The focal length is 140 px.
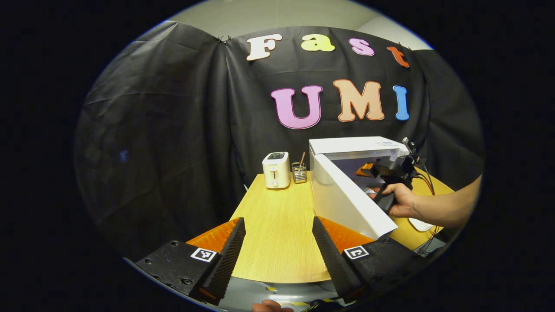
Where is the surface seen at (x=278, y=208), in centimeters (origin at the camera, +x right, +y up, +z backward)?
(0.4, -22.2, -51.5)

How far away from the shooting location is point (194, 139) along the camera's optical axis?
0.552 metres

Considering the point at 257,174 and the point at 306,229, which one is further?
the point at 257,174

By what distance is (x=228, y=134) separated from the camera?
0.827m

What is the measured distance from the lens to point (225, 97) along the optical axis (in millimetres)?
761

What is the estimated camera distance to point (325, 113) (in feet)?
2.436

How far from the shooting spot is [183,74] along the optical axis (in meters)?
0.426

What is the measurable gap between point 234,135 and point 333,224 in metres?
0.851

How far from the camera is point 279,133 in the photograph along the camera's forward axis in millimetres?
843

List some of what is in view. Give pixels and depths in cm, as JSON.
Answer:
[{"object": "tabletop", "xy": [277, 225], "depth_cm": 41.7}]

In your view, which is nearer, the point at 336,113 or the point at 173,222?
the point at 173,222

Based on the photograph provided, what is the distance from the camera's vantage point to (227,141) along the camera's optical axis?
82.4cm

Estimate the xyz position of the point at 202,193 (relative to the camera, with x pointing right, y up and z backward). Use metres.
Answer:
(-0.355, -0.190, -0.570)

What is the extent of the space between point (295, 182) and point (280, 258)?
468 mm

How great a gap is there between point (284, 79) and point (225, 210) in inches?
38.86

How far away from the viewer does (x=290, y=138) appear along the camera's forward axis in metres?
0.841

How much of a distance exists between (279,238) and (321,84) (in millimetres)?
870

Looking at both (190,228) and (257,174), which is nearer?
(190,228)
